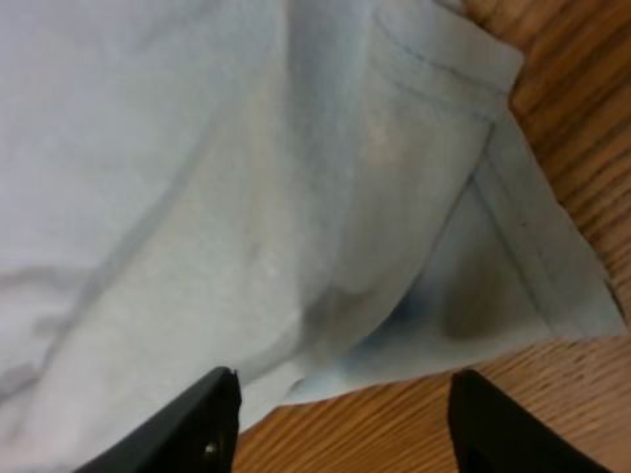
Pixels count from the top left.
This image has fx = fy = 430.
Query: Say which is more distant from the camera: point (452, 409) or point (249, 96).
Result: point (249, 96)
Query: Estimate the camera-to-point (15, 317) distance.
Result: 9.0 in
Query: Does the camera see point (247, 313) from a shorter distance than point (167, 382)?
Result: yes
